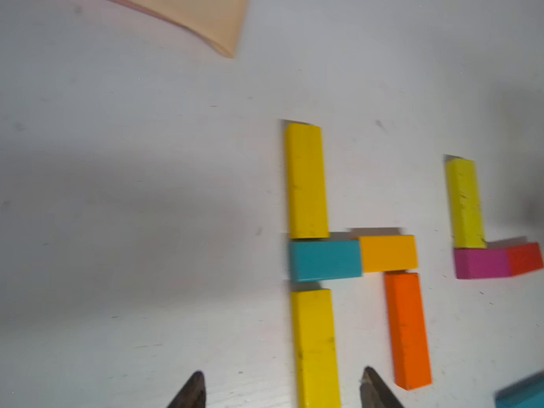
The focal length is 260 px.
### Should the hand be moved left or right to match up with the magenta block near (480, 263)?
right

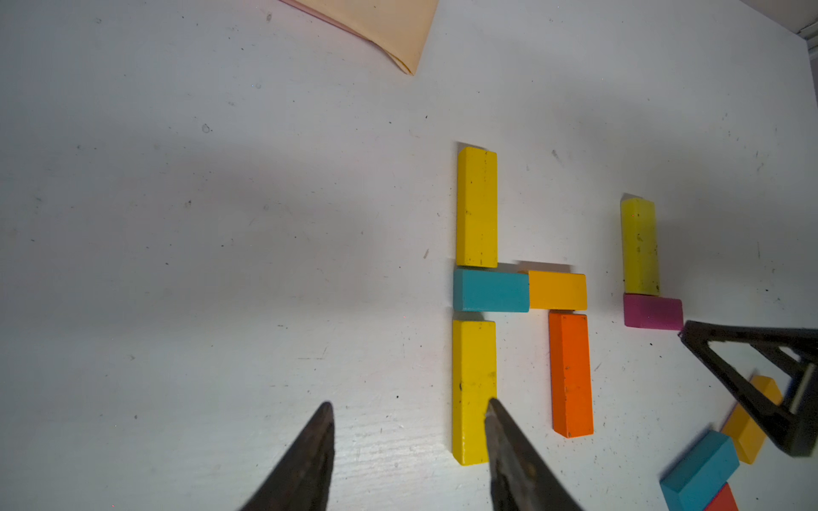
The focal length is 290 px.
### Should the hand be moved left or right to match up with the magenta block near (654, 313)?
right

